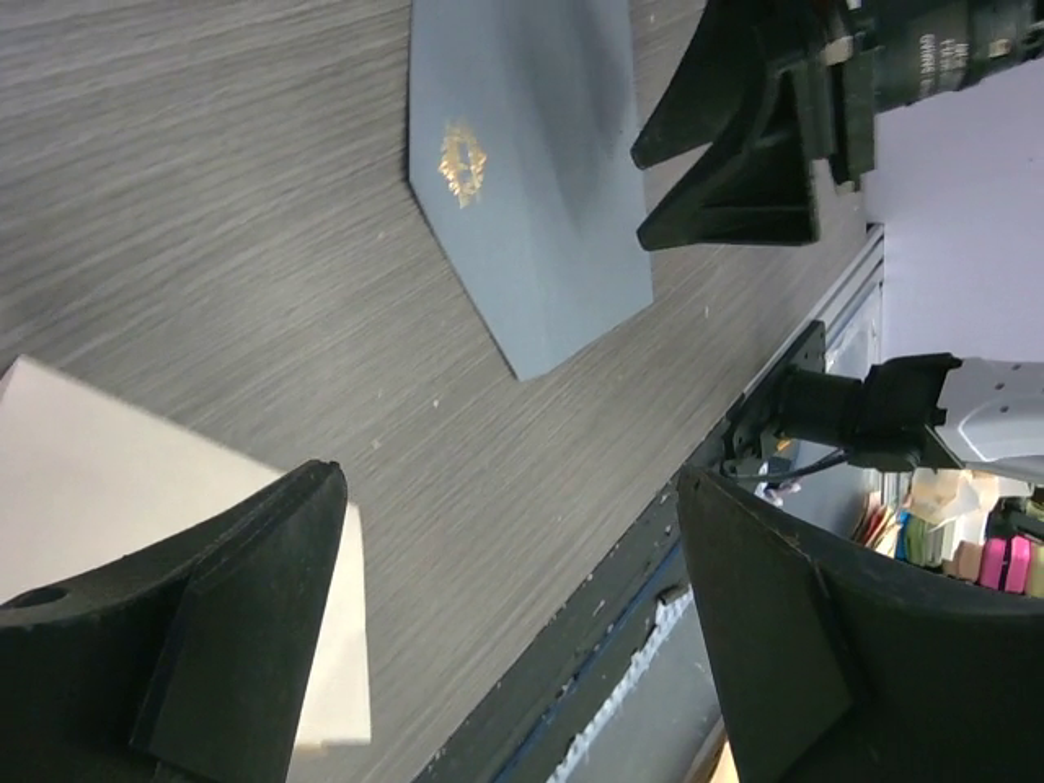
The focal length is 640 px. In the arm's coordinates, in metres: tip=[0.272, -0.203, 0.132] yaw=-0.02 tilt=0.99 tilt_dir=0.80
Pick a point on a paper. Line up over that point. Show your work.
Paper: at (77, 447)
Spot straight below the gripper: (268, 394)
Error right in the image ≈ -0.060 m
Error up in the image ≈ -0.007 m
Image right, in the arm's axes = (cos(yaw), sin(yaw)) = (cos(-0.02), sin(-0.02)) = (1.000, -0.020)
Image up, in the arm's axes = (-sin(yaw), cos(yaw)) = (0.020, 1.000)
Move = error right · image right + error up · image up = -0.060 · (1.000, -0.020) + (-0.007) · (0.020, 1.000) = (-0.060, -0.006) m
New position = tip + move = (0.272, -0.203) + (-0.060, -0.006) = (0.212, -0.209) m
Distance to move = √((-0.060)² + (-0.006)²) = 0.060 m
Lined up to begin with (within 0.02 m)? 0.060 ≥ 0.02, so no
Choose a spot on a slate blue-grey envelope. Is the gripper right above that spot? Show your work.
Slate blue-grey envelope: at (524, 110)
Spot straight below the gripper: (268, 394)
Error right in the image ≈ 0.132 m
Error up in the image ≈ 0.115 m
Image right, in the arm's axes = (cos(yaw), sin(yaw)) = (cos(-0.02), sin(-0.02)) = (1.000, -0.020)
Image up, in the arm's axes = (-sin(yaw), cos(yaw)) = (0.020, 1.000)
Move = error right · image right + error up · image up = 0.132 · (1.000, -0.020) + 0.115 · (0.020, 1.000) = (0.134, 0.112) m
New position = tip + move = (0.272, -0.203) + (0.134, 0.112) = (0.406, -0.091) m
Distance to move = √(0.134² + 0.112²) = 0.175 m
Lined up (within 0.02 m)? 0.175 ≥ 0.02, so no
